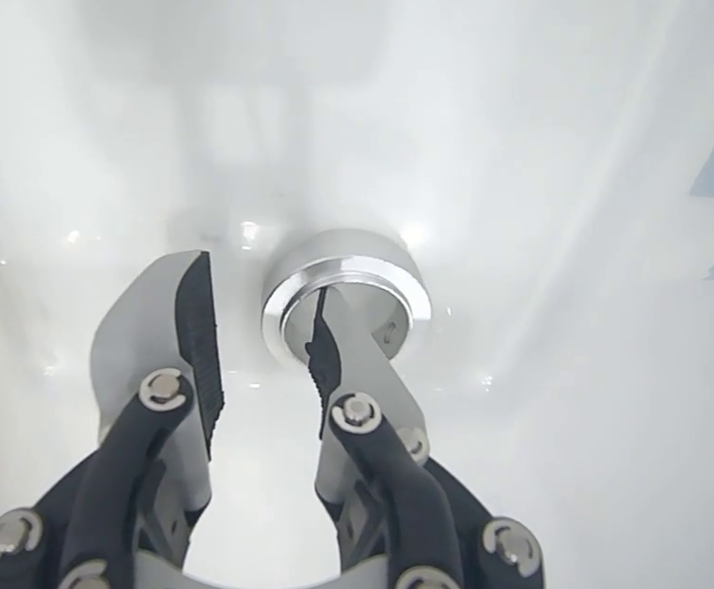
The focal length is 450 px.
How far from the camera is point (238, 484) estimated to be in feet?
0.65

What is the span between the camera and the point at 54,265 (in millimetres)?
122

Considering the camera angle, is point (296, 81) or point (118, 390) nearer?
point (118, 390)

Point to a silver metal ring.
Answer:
(345, 287)

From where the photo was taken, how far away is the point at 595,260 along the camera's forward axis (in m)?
0.15

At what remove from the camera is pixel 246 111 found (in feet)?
0.35

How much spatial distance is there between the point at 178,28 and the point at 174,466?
3.68 inches

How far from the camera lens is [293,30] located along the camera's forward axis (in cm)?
9.9

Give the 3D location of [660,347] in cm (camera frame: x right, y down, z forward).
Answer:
(10.6, 1.9, 17.8)

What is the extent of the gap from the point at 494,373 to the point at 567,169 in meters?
0.07

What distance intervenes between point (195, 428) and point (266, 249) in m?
0.06

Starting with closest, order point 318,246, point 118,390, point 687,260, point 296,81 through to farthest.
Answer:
point 118,390, point 296,81, point 318,246, point 687,260

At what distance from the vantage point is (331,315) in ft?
0.39

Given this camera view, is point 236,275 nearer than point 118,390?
No

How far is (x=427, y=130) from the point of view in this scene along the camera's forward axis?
11.8cm

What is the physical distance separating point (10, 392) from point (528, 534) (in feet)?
0.58

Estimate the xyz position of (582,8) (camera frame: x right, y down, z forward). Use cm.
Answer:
(4.9, -6.2, 10.7)

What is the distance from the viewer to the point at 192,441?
80mm
